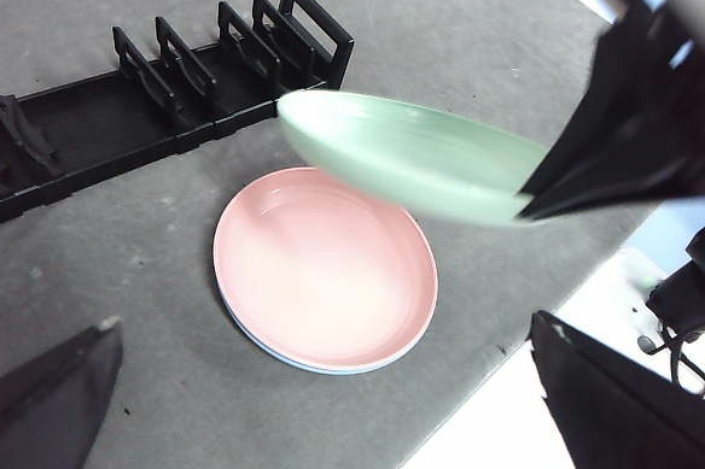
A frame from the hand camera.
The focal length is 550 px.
| side offset from the gripper to the green plate at (459,157) | 0.09 metres right. |
| the pink plate at (325,268) from gripper fingertips | 0.38 metres. |
| fingertip approach distance the green plate at (459,157) | 0.26 metres. |
